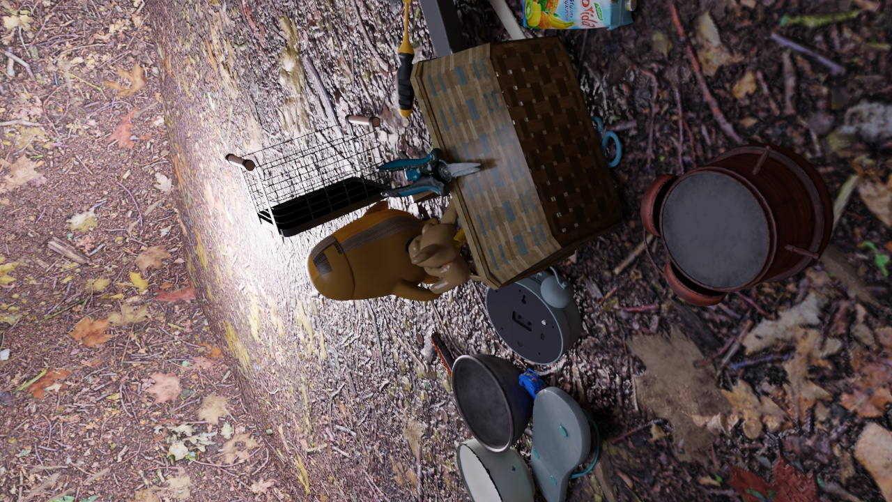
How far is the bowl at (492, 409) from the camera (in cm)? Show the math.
Opposite edges: (492, 355), (492, 451)
Real size ≈ 13.8 cm
Size in pixels = 451 - 355 = 96 px
Focal length ≈ 640 px
Distance from the camera = focal length * real size / size in pixels = 640 * 13.8 / 96 = 92.0 cm
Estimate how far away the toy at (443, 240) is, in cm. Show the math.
Opposite edges: (451, 200), (435, 293)
Real size ≈ 13.9 cm
Size in pixels = sqrt((451 - 435)^2 + (293 - 200)^2) = 94 px
Distance from the camera = focal length * real size / size in pixels = 640 * 13.9 / 94 = 94.6 cm
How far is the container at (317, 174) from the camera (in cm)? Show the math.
Opposite edges: (251, 201), (383, 155)
Real size ≈ 23.7 cm
Size in pixels = sqrt((383 - 251)^2 + (201 - 155)^2) = 140 px
Distance from the camera = focal length * real size / size in pixels = 640 * 23.7 / 140 = 108.3 cm
